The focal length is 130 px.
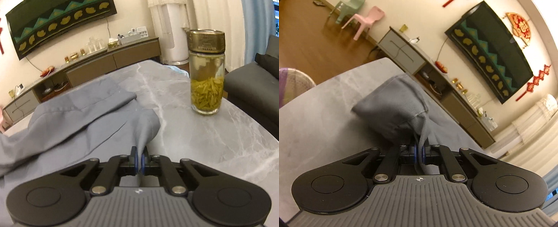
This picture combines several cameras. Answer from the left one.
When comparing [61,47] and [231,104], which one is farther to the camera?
[61,47]

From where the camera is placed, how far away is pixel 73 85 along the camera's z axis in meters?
1.42

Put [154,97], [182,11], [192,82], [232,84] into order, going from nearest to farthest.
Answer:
[192,82], [154,97], [232,84], [182,11]

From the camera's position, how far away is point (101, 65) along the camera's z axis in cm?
142.7

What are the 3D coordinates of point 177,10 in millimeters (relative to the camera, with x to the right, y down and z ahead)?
(475, -1283, 1242)

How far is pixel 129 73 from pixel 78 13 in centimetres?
152.8

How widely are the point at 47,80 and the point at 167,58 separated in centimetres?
163.2

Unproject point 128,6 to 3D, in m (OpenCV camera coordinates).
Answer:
(-0.144, -1.514, 1.443)

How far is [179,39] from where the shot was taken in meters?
1.46

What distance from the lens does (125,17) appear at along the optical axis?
1520 millimetres

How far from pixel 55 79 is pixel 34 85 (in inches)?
12.23

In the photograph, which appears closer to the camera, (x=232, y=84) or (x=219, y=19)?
(x=232, y=84)

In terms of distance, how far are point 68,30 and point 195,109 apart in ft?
5.90

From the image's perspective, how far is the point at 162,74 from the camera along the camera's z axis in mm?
401

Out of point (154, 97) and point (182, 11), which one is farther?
point (182, 11)

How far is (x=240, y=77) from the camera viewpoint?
1.387 ft

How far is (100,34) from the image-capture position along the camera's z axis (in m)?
1.54

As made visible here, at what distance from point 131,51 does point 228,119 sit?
147.4 centimetres

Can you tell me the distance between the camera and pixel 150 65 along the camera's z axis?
0.47 meters

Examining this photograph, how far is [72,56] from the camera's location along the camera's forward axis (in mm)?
1523

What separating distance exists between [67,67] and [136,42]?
88.3cm

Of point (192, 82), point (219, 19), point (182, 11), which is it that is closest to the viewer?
point (192, 82)

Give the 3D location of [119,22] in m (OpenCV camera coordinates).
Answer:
(-0.276, -1.271, 1.541)
